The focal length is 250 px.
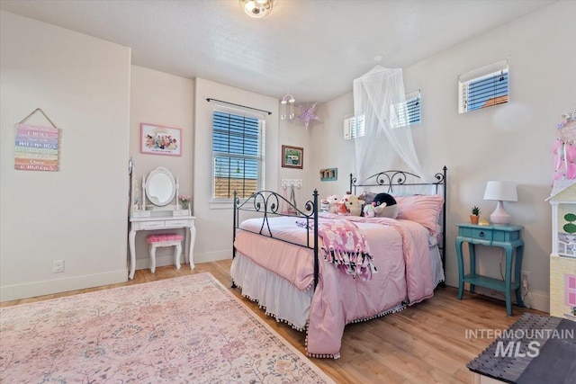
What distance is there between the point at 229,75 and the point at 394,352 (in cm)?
399

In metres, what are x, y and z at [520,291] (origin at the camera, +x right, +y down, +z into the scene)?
(2.31, 0.99, 2.51)

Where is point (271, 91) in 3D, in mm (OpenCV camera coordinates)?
(-296, -1793, 4508)

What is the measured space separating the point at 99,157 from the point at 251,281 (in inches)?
92.9

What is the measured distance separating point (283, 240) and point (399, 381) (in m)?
1.20

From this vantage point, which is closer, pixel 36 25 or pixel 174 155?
pixel 36 25

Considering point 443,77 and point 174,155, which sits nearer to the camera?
point 443,77

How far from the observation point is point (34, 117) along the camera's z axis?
2.72m

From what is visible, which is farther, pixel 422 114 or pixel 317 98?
pixel 317 98

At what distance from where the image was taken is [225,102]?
14.0 feet

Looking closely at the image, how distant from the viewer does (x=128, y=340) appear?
1.89 metres

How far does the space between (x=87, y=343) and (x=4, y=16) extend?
334cm

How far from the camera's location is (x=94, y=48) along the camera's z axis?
3016 mm

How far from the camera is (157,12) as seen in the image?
2.54m

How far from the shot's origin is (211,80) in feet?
13.5

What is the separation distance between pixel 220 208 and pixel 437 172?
3.27 metres

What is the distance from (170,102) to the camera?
3.95 metres

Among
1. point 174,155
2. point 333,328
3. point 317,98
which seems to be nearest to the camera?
point 333,328

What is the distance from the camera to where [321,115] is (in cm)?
510

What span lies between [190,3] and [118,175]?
2132 millimetres

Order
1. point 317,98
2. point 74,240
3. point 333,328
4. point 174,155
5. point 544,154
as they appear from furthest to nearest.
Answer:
point 317,98
point 174,155
point 74,240
point 544,154
point 333,328

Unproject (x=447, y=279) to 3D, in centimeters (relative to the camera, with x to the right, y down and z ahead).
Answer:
(197, 107, 312)

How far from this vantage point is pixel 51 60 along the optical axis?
2807mm
